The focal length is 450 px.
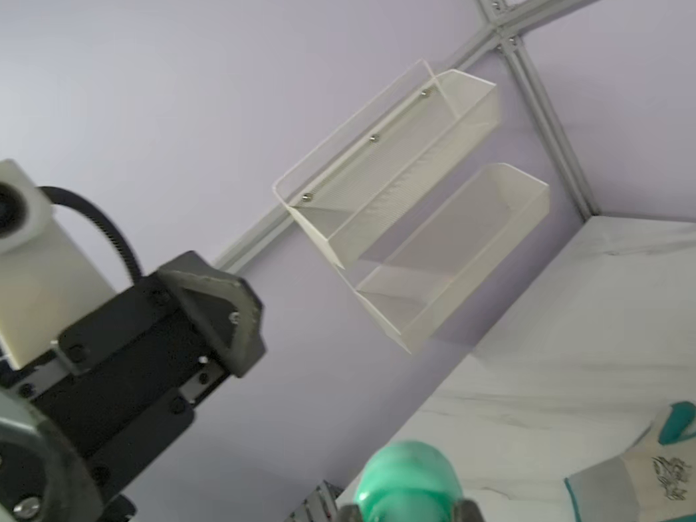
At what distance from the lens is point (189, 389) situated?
0.812 feet

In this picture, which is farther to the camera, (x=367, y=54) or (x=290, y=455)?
(x=290, y=455)

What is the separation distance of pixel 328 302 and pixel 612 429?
0.46 m

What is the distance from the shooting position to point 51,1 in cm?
60.7

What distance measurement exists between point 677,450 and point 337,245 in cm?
44.6

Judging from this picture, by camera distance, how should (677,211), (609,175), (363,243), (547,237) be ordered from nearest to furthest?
1. (363,243)
2. (677,211)
3. (609,175)
4. (547,237)

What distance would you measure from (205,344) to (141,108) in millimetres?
504

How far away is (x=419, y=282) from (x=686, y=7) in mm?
506

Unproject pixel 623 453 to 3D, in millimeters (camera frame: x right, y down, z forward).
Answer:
(315, 204, 467)

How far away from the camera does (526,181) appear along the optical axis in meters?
0.71

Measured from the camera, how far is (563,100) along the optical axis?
30.27 inches

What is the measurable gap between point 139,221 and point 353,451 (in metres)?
0.51

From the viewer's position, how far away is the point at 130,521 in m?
0.51

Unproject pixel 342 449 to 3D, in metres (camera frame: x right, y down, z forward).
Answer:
(-0.006, 0.319, 0.814)

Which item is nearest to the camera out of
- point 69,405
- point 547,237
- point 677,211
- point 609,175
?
point 69,405

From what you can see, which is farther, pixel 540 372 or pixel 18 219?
pixel 540 372

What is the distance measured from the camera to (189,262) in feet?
0.72

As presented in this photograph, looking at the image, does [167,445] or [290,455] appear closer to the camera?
[167,445]

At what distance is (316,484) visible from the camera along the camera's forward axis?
0.81 m

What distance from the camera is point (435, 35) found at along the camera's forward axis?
745 millimetres

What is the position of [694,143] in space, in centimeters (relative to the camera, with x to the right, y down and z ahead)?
(51.2, -16.2, 60.2)

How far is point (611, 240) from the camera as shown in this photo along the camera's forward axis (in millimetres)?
764

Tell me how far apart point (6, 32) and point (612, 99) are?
2.743ft
